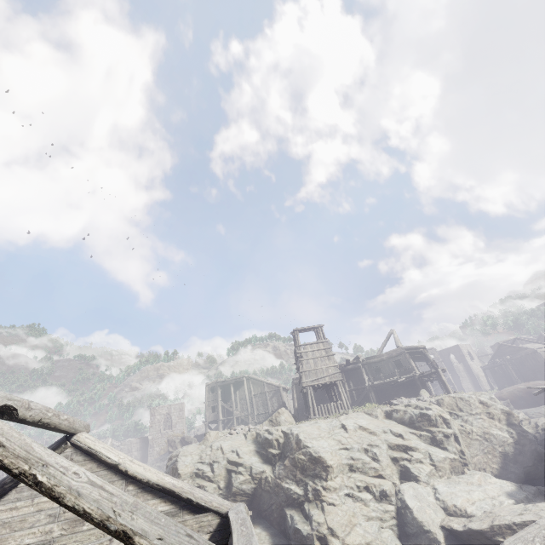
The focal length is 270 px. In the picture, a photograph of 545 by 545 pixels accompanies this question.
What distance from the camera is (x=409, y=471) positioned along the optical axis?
48.2ft

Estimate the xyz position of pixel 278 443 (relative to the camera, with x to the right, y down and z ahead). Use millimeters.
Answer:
(379, 10123, 16156)

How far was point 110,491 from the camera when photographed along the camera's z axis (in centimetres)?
384

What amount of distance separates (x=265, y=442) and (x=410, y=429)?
31.0 feet

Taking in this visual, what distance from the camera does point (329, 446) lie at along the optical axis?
15.0 m

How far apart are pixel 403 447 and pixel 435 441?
9.57ft

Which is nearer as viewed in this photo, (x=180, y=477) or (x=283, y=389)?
(x=180, y=477)

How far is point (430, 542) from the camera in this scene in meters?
11.4

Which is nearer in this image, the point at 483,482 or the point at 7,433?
the point at 7,433

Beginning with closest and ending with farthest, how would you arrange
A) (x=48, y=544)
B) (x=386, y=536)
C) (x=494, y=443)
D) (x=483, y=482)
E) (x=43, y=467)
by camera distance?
(x=43, y=467) → (x=48, y=544) → (x=386, y=536) → (x=483, y=482) → (x=494, y=443)

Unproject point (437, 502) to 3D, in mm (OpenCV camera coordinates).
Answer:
(7781, 10877, 12867)

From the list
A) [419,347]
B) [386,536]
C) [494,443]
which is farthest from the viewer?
[419,347]

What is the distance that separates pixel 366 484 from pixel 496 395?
38.9 metres

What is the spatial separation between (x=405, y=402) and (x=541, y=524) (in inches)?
584

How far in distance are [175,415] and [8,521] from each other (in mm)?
49975

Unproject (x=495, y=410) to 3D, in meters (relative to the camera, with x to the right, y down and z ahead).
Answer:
(15.37, 9.49, 18.81)

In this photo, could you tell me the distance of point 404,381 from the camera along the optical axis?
28.4 m

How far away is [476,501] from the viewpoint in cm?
1255

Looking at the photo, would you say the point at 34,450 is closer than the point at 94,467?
Yes

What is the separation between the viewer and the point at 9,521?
22.0 ft

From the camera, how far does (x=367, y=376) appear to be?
29.7m

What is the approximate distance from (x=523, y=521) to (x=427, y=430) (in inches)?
297

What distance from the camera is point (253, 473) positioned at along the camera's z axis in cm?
1533
